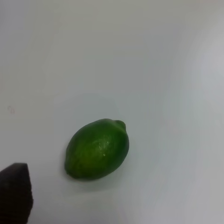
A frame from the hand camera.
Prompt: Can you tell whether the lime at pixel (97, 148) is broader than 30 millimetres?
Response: Yes

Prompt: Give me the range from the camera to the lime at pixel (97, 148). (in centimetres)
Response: 33.5 centimetres, roughly.

